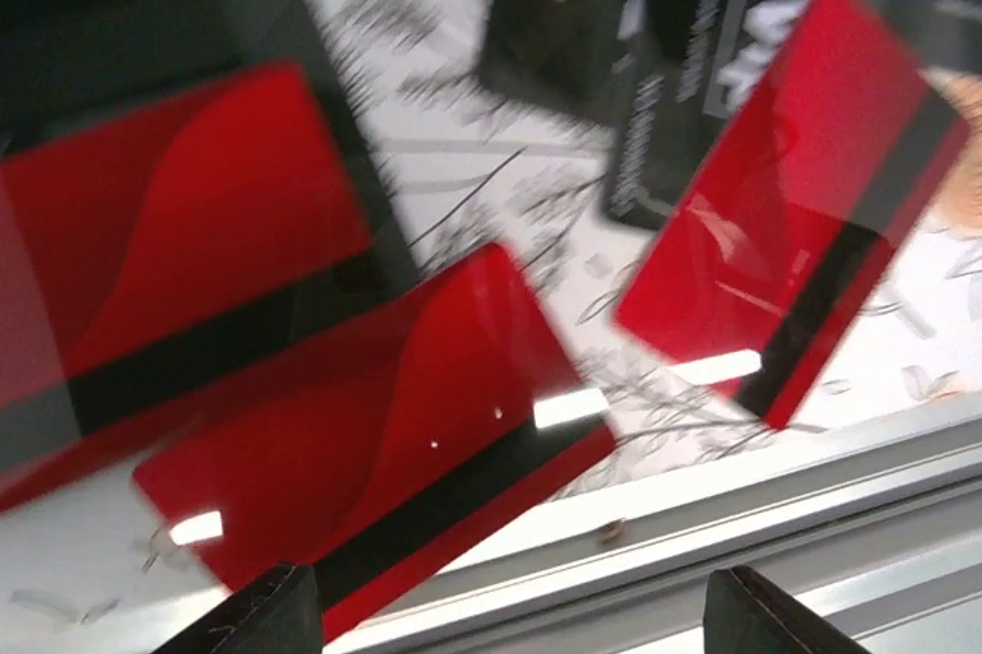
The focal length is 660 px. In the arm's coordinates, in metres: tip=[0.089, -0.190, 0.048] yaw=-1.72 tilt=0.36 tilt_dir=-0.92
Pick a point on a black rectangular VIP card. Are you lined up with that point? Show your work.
Black rectangular VIP card: pixel (703, 41)
Where the gripper would land: (460, 489)
Offset right in the image ≈ 0.052 m
Offset up in the image ≈ 0.092 m
Image right, in the arm's axes = (cos(yaw), sin(yaw)) = (cos(-1.72), sin(-1.72)) = (-0.149, -0.989)
Image up, in the arm's axes = (-sin(yaw), cos(yaw)) = (0.989, -0.149)
Move = offset right · image right + offset up · image up = 0.052 · (-0.149, -0.989) + 0.092 · (0.989, -0.149) = (0.083, -0.065) m
New position = tip + move = (0.089, -0.190) + (0.083, -0.065) = (0.172, -0.255) m
Length of the move = √(0.083² + (-0.065)²) = 0.105 m
Lined up (within 0.02 m)? 0.105 ≥ 0.02, so no
